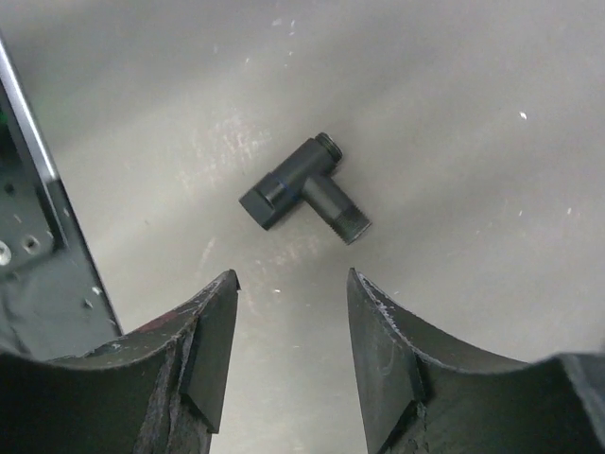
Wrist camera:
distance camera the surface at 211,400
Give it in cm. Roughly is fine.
Somewhere near 10 centimeters.
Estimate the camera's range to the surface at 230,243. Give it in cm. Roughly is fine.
Maybe 23 centimeters.
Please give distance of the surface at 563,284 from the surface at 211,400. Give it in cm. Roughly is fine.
21 centimeters or so.
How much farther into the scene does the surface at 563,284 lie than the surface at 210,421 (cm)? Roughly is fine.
The surface at 563,284 sits 11 centimeters further back.
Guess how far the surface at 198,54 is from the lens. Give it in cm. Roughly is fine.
About 25 centimeters.
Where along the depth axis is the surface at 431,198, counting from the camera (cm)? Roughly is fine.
Approximately 23 centimeters.
